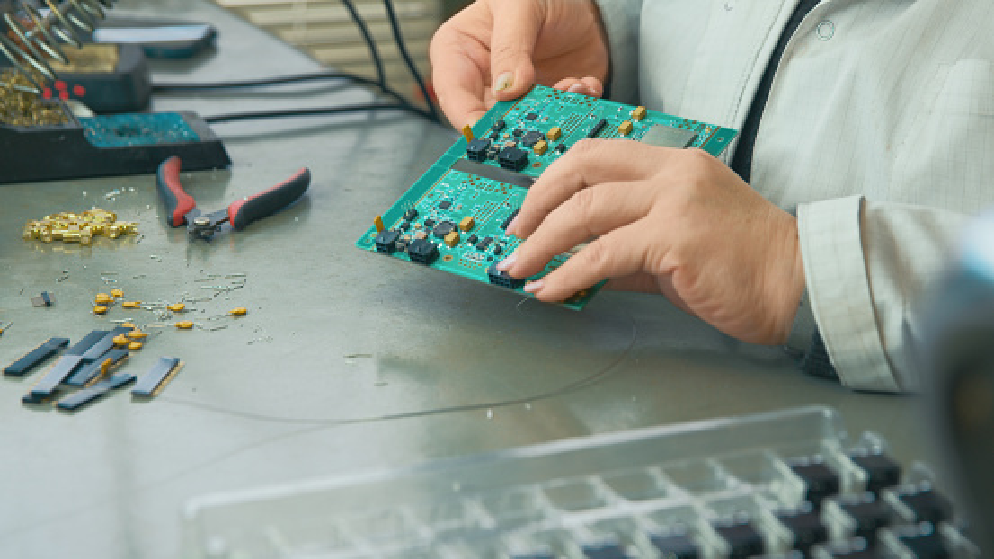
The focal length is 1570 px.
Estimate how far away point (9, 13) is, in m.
1.222
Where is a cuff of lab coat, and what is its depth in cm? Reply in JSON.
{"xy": [843, 292], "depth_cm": 97.2}
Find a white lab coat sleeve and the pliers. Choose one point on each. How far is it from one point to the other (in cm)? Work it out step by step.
White lab coat sleeve: at (874, 283), depth ≈ 97.0 cm
Pliers: at (234, 209), depth ≈ 119.4 cm
Offset in the image plane ≈ 43.5 cm
Depth offset = 119.4 - 97.0 = 22.4 cm
Total distance = √(offset in the image plane² + depth offset²) = √(43.5² + 22.4²) = 48.9 cm
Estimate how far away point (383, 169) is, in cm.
132.3
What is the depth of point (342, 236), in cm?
119.4
